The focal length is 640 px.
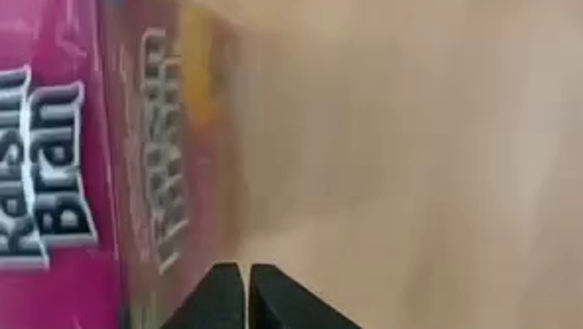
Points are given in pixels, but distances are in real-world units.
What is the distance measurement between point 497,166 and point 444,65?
1.36 inches

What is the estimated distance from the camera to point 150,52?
0.120 meters

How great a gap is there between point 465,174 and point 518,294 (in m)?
0.041

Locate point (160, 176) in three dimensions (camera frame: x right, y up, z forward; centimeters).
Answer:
(-2.5, -0.2, 12.1)

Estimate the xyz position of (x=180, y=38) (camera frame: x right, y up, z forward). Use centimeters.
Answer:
(-2.6, 2.9, 14.8)

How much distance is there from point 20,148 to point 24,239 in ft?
0.046

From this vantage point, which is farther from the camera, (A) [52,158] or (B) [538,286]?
(B) [538,286]

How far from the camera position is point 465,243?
20.9 cm

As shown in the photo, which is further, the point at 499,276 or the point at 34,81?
the point at 499,276

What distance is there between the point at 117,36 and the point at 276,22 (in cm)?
11.3

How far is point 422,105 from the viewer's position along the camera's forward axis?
0.207 meters

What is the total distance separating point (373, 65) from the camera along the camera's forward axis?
20.7 centimetres

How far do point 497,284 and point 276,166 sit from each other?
0.077 m

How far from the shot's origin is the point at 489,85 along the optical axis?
0.673 ft

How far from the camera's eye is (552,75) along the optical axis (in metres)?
0.204

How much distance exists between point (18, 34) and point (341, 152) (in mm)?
132

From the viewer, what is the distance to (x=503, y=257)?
20.9cm

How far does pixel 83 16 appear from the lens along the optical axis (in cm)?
9.1

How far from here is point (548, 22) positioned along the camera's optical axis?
20.3 centimetres

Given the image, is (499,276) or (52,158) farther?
(499,276)

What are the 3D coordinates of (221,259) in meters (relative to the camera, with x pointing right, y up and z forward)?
(-0.024, -0.032, 0.214)
